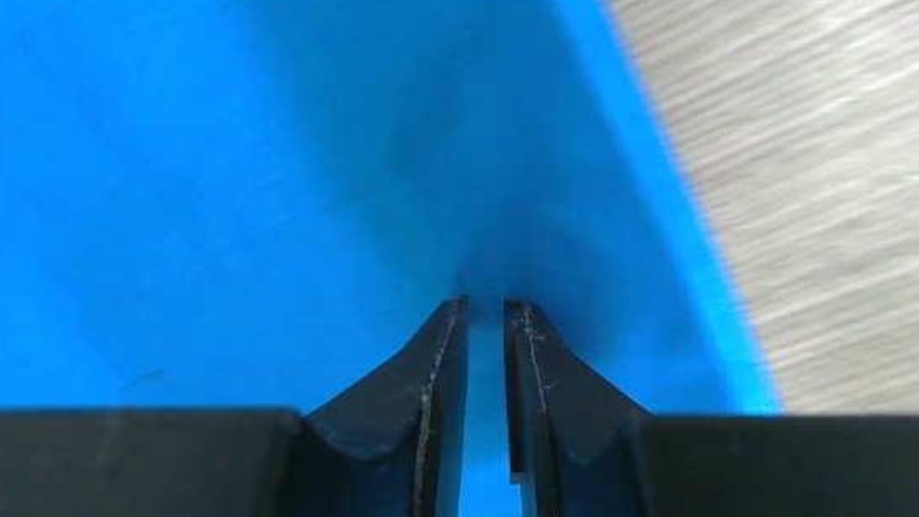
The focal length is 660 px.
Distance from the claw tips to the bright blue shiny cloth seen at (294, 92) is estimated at 6 centimetres.
